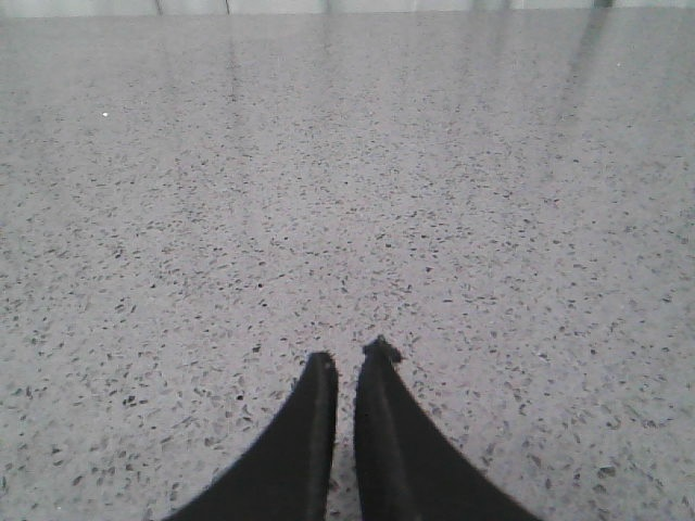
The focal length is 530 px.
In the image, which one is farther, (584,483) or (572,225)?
(572,225)

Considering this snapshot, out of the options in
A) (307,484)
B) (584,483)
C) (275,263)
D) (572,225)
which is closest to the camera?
(307,484)

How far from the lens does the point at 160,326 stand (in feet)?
0.61

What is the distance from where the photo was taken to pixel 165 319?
7.40 inches

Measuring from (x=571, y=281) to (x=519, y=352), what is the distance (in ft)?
0.15

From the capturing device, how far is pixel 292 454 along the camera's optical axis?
0.246ft

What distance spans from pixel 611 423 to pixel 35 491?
0.514 feet

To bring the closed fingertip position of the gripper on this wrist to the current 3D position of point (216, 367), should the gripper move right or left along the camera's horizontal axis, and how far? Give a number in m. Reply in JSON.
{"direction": "left", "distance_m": 0.041}

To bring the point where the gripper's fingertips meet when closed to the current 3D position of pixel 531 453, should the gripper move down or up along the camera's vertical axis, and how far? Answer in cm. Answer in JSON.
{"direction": "down", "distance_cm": 2.5}

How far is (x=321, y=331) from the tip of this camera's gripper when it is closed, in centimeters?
6.8

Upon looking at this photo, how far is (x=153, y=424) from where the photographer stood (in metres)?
0.15

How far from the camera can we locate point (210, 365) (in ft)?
0.56

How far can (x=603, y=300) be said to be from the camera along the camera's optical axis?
197mm

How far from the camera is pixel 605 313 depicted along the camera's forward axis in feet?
0.63

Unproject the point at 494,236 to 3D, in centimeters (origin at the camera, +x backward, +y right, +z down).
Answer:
(-23.1, 6.3, -0.1)

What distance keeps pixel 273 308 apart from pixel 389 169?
11.8 centimetres

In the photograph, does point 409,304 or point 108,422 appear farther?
point 409,304

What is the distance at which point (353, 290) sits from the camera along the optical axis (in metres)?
0.20

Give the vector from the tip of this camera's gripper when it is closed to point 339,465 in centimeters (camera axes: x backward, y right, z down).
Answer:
(-2.8, -0.2, 2.8)

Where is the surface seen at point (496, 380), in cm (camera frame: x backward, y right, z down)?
(-16.7, 4.6, 4.4)

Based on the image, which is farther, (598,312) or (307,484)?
(598,312)

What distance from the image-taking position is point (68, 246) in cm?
22.4

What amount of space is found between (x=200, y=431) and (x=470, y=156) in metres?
0.20

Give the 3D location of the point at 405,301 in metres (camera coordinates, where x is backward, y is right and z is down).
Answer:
(-0.197, 0.021, 0.023)

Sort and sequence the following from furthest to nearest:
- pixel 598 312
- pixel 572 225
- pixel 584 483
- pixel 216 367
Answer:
pixel 572 225 > pixel 598 312 > pixel 216 367 > pixel 584 483

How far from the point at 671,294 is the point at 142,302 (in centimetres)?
19.5

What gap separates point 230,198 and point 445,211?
10.2cm
